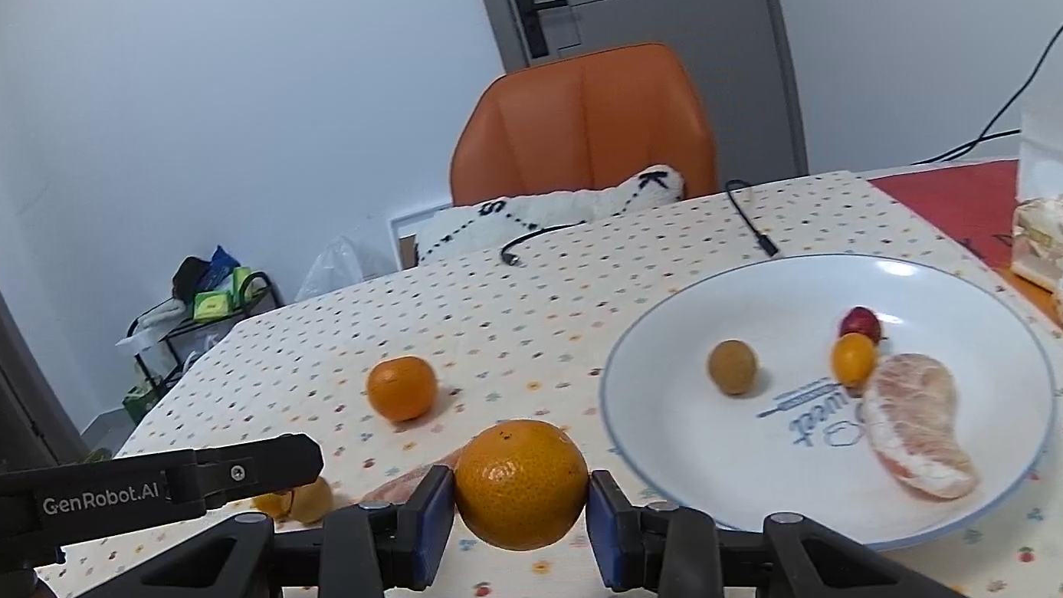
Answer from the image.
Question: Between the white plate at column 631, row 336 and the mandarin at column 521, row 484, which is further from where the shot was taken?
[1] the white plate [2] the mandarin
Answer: 1

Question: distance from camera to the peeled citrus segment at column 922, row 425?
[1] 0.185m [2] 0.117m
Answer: 1

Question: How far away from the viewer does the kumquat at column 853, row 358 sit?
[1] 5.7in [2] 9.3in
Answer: 2

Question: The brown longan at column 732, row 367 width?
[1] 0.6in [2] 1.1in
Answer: 2

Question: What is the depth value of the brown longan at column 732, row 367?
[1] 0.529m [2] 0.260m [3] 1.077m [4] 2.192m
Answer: 2

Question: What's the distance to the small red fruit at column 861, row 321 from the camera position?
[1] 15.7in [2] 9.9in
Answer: 2

